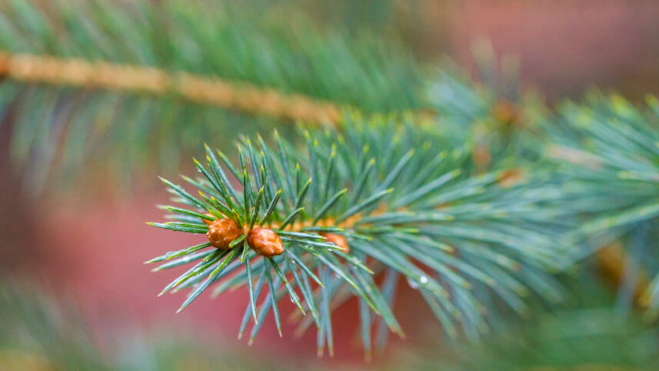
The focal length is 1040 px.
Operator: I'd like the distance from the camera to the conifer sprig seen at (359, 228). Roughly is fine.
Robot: Approximately 217 millimetres
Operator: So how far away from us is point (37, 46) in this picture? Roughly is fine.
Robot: Approximately 277 millimetres
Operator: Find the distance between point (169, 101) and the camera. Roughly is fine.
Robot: Approximately 290 millimetres
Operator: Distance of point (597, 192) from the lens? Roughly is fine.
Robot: Approximately 263 millimetres
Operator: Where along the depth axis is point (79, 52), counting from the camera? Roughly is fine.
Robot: Approximately 284 millimetres
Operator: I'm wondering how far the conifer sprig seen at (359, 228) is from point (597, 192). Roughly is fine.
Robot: Approximately 76 millimetres
